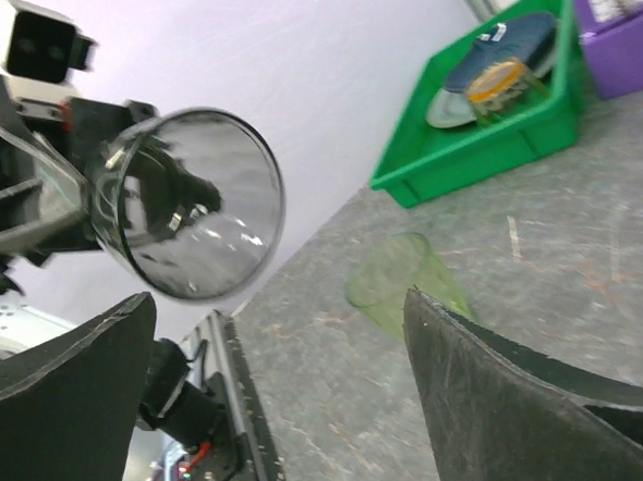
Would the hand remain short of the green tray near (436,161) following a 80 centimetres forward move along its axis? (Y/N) N
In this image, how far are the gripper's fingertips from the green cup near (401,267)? around 26.6 centimetres
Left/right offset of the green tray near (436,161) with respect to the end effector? right: 17.9 centimetres
